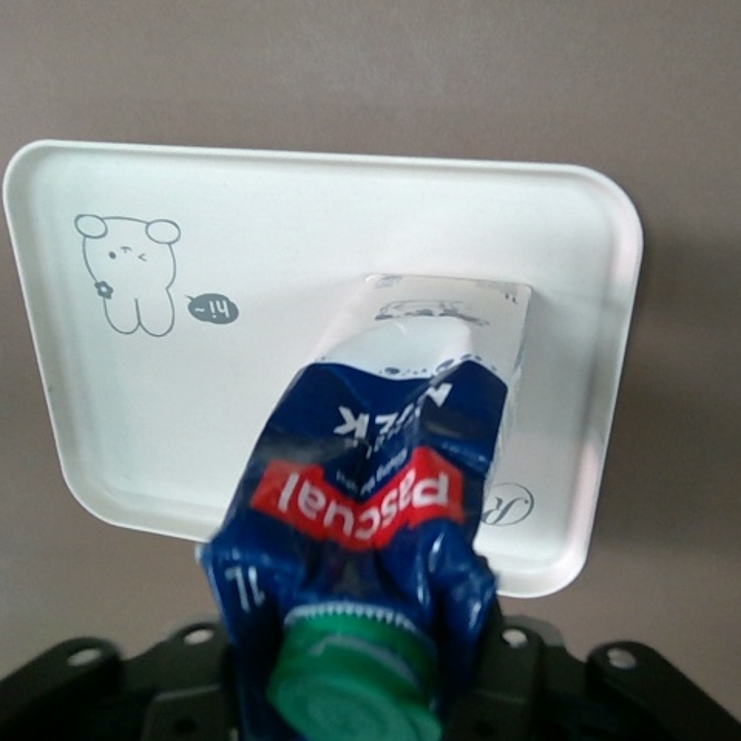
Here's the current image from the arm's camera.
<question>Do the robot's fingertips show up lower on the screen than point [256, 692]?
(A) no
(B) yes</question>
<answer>(A) no</answer>
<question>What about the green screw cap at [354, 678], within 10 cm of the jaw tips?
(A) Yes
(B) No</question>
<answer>(A) Yes</answer>
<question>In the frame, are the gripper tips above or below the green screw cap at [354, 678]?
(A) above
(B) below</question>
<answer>(A) above</answer>
